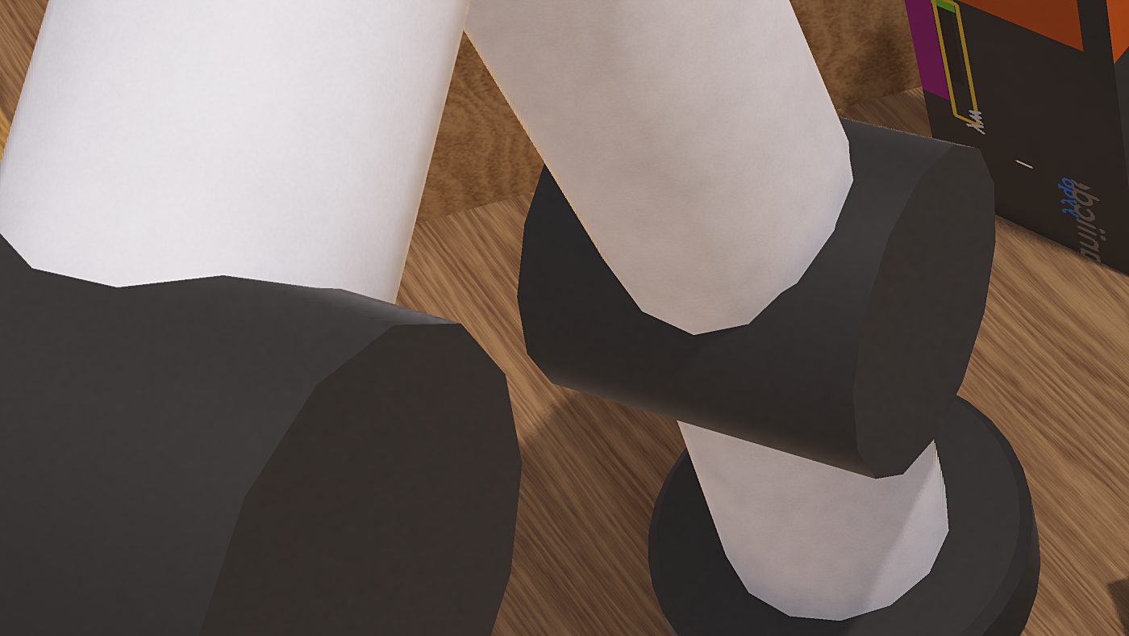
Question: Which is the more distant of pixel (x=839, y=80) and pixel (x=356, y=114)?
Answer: pixel (x=839, y=80)

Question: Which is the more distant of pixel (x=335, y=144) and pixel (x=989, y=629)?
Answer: pixel (x=989, y=629)

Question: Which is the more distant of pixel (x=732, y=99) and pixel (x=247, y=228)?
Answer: pixel (x=732, y=99)

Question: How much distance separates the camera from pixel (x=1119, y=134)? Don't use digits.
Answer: thirty-eight inches

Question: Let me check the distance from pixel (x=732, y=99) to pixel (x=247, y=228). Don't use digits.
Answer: ten inches

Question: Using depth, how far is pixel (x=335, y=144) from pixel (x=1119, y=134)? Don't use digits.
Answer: twenty-one inches

